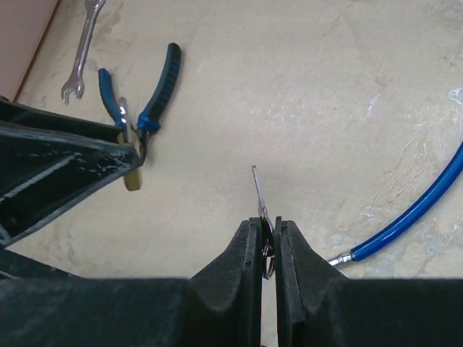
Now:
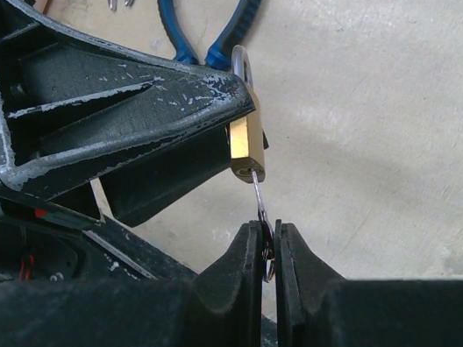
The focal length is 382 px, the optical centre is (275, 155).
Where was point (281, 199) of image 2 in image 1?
[203, 220]
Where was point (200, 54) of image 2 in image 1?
[133, 121]
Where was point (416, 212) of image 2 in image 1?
[301, 206]
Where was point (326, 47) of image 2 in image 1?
[225, 102]
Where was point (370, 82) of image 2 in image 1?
[257, 120]
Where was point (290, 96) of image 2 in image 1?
[203, 141]
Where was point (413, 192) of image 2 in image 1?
[296, 192]
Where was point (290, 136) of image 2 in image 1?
[205, 170]
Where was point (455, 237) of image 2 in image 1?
[330, 218]
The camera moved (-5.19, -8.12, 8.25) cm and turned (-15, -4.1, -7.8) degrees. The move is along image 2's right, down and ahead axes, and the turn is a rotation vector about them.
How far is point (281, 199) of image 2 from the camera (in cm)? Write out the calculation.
Same point in image 1: (203, 220)
Lens distortion: small
With the camera's turn undone = (203, 220) rotated by (15, 4.1, 7.8) degrees = (230, 111)
Parallax in y = 111 - 199 = -88 px
Pixels from centre = 111 - 155 = -44 px
Depth = (focal length * move down - pixels from centre * move ahead) / parallax = (382 * (-8.12) - (-44) * 8.25) / (-88) = (-3101.84 - (-363)) / (-88) = -2738.84 / (-88) = 31.1 cm
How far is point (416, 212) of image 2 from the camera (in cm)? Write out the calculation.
Same point in image 1: (301, 206)
Lens distortion: small
With the camera's turn undone = (301, 206) rotated by (15, 4.1, 7.8) degrees = (328, 111)
Parallax in y = 111 - 212 = -101 px
Pixels from centre = 111 - 155 = -44 px
Depth = (focal length * move down - pixels from centre * move ahead) / parallax = (382 * (-8.12) - (-44) * 8.25) / (-101) = (-3101.84 - (-363)) / (-101) = -2738.84 / (-101) = 27.1 cm
